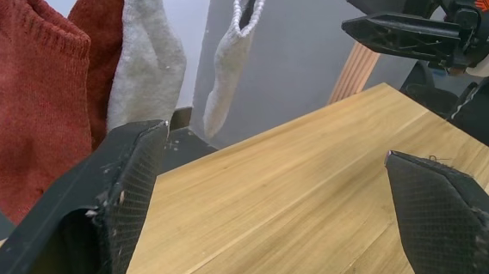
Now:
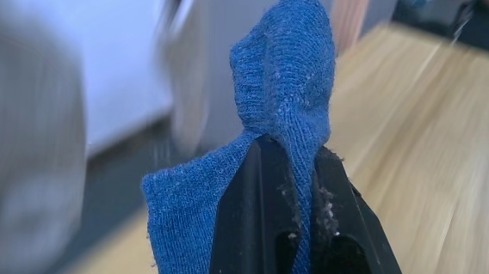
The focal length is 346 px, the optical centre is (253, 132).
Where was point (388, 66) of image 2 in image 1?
[378, 116]
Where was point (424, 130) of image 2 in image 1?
hidden
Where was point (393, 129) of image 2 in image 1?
[365, 162]
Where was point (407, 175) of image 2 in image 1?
[363, 195]
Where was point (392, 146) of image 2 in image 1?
[359, 173]
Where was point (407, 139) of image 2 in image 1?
[372, 172]
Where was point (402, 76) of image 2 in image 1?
[386, 127]
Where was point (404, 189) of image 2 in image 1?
[357, 203]
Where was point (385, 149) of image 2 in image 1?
[353, 173]
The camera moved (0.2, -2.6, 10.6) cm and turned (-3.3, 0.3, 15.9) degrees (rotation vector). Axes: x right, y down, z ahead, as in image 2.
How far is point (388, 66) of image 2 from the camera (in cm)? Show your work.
In image 1: (378, 116)
Lens distortion: small
Corrected for the turn = (378, 116) rotated by (3.3, -0.3, -15.9) degrees = (365, 63)
Disparity in x = 365 - 388 = -23 px
Pixels from centre = 365 - 253 = 112 px
Depth = (focal length * move right - pixels from centre * move ahead) / disparity = (346 * 0.2 - 112 * 10.6) / (-23) = (69.2 - 1187.2) / (-23) = -1118 / (-23) = 48.6 cm
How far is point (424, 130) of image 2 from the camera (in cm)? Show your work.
In image 1: hidden, so can't triangulate
Estimated depth ≈ 37.0 cm
